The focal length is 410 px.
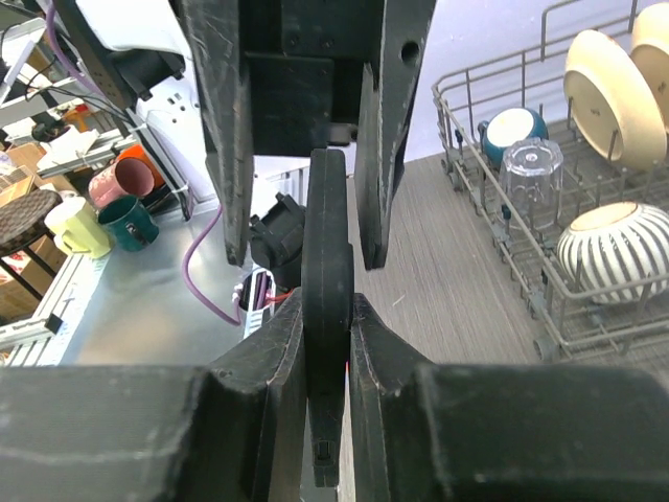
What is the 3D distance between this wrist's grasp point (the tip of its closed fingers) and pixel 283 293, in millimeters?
479

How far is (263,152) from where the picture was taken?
207 mm

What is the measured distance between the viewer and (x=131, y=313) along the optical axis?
70.7 cm

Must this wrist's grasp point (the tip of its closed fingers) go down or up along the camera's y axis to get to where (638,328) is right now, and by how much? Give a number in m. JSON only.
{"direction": "down", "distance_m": 0.046}

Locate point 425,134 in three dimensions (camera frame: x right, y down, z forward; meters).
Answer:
(0.172, -0.222, 0.783)

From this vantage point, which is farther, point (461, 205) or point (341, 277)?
point (461, 205)

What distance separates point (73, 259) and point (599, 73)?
3.267 ft

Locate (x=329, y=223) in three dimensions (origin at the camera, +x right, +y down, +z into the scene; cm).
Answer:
(-0.2, -0.8, 11.4)

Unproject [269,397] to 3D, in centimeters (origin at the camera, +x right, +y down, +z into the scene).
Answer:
(-0.9, 1.9, 5.3)

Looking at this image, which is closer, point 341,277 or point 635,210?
point 341,277

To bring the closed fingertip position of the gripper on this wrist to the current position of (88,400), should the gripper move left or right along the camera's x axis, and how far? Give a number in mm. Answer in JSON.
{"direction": "left", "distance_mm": 17}

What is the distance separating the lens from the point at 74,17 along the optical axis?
1.288 ft

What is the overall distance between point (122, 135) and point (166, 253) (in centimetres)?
67.7

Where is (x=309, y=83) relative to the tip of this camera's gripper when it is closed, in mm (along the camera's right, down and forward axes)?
(-9, -94, 35)

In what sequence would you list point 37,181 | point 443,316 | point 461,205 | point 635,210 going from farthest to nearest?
point 37,181, point 461,205, point 443,316, point 635,210

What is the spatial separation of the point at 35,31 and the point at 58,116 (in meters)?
0.79

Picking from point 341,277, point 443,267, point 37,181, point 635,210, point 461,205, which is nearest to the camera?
point 341,277

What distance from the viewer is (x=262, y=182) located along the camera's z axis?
0.85 metres

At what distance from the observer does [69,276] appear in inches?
33.17

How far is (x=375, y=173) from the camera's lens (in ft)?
0.49

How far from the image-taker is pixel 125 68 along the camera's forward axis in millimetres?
438

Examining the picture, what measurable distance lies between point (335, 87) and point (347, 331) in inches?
5.06

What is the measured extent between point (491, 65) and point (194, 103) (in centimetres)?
49.9

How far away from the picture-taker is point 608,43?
1.488ft

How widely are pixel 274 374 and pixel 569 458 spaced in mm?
52

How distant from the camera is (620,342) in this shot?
1.435 feet

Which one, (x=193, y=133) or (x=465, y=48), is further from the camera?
(x=465, y=48)
